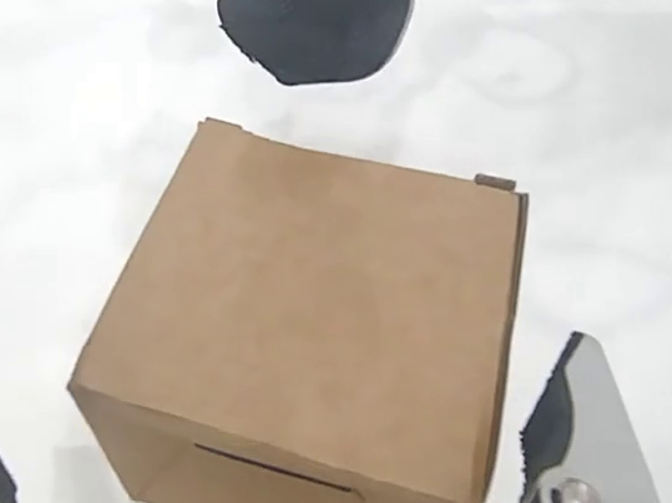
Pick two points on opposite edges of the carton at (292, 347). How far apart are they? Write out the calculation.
Physical span ≈ 8.1 cm
Edge pixels: (104, 307), (504, 393)
Apparent span = sqrt((504 - 104)^2 + (393 - 307)^2) = 409 px
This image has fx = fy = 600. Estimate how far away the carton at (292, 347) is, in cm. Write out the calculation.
Depth = focal length * physical span / apparent span = 600 * 8.1 / 409 = 11.9 cm
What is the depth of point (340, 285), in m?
0.12
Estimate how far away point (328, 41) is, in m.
0.17
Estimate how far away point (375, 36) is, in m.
0.17
